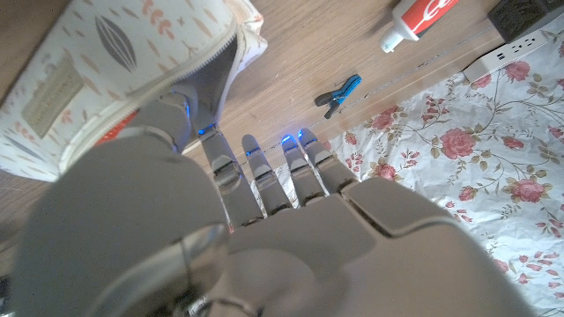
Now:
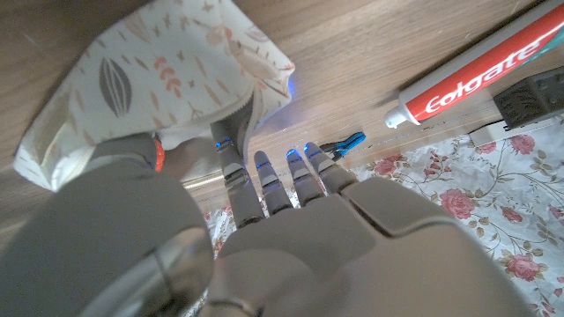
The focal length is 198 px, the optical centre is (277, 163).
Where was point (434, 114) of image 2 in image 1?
[432, 22]
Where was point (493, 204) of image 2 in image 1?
[493, 136]
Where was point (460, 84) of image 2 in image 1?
out of view
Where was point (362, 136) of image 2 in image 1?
[358, 79]
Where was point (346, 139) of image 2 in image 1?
[342, 86]
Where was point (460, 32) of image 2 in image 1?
out of view
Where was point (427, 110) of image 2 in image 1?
[426, 18]
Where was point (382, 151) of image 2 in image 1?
[379, 102]
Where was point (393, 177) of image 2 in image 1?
[392, 129]
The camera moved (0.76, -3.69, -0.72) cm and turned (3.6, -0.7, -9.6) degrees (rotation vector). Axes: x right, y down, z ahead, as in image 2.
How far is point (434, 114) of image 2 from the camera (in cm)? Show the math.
In image 1: (432, 22)
Lens distortion: small, but non-square pixels can throw off triangulation
Depth ≈ 18.8 cm
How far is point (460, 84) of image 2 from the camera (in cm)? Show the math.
In image 1: out of view, so can't triangulate
Depth ≈ 16.4 cm
